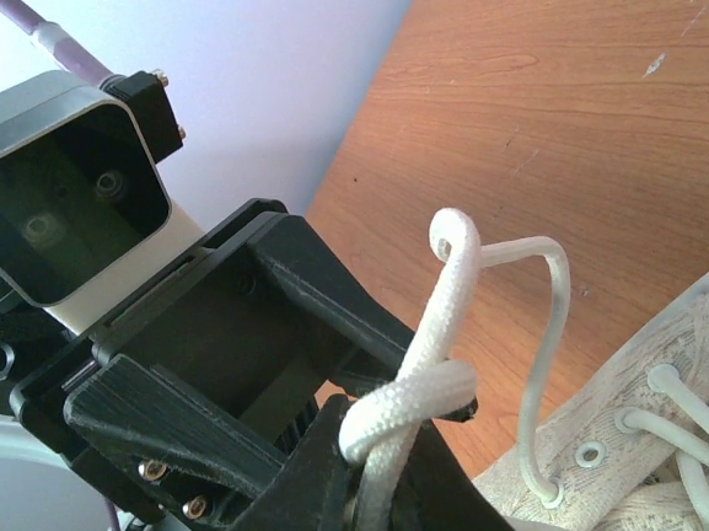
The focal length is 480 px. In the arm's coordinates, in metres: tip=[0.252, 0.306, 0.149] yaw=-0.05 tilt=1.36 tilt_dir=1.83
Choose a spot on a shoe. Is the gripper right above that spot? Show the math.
Shoe: pixel (648, 456)
Going straight down, the gripper lands at: (636, 494)
Offset right in the image ≈ 0.008 m
Offset up in the image ≈ 0.008 m
Image right, in the arm's axes = (cos(yaw), sin(yaw)) = (cos(-0.05), sin(-0.05)) = (0.999, -0.050)
Image up, in the arm's axes = (-sin(yaw), cos(yaw)) = (0.050, 0.999)
Move = offset right * image right + offset up * image up = 0.008 * (0.999, -0.050) + 0.008 * (0.050, 0.999) = (0.008, 0.008) m
Target = tip + move = (0.252, 0.306) + (0.008, 0.008) = (0.260, 0.314) m
Distance to move = sqrt(0.008^2 + 0.008^2) = 0.011 m
Lined up (within 0.02 m)? 0.011 < 0.02, so yes
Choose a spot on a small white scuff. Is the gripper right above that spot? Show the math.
Small white scuff: pixel (653, 68)
Going straight down, the gripper lands at: (636, 494)
Offset right in the image ≈ 0.060 m
Offset up in the image ≈ 0.195 m
Image right, in the arm's axes = (cos(yaw), sin(yaw)) = (cos(-0.05), sin(-0.05)) = (0.999, -0.050)
Image up, in the arm's axes = (-sin(yaw), cos(yaw)) = (0.050, 0.999)
Move = offset right * image right + offset up * image up = 0.060 * (0.999, -0.050) + 0.195 * (0.050, 0.999) = (0.070, 0.192) m
Target = tip + move = (0.252, 0.306) + (0.070, 0.192) = (0.322, 0.498) m
Distance to move = sqrt(0.070^2 + 0.192^2) = 0.204 m
Lined up (within 0.02 m)? 0.204 >= 0.02, so no
